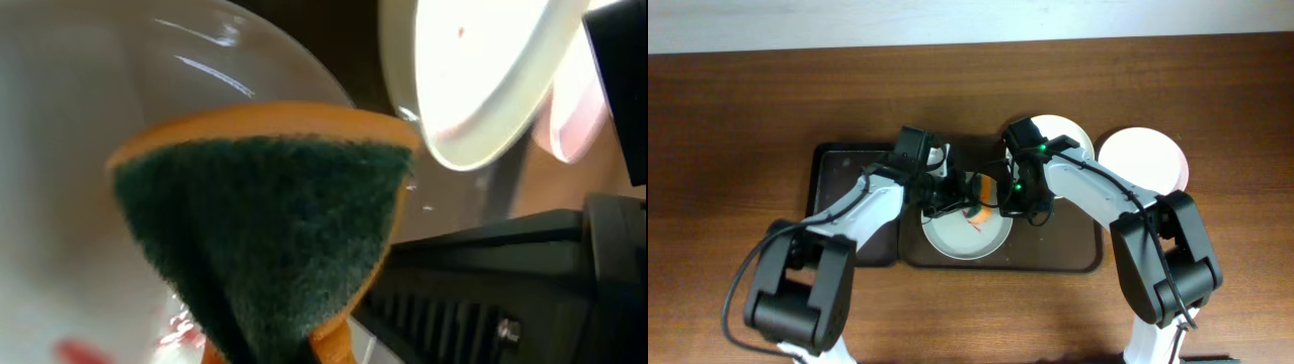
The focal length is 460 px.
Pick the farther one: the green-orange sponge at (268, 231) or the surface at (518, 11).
The surface at (518, 11) is the farther one.
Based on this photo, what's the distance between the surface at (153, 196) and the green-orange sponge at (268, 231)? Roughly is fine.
Looks like 2 centimeters.
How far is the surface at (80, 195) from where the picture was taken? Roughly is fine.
Depth: 10 centimeters.
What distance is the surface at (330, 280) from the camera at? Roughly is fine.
Estimated at 8 centimeters.
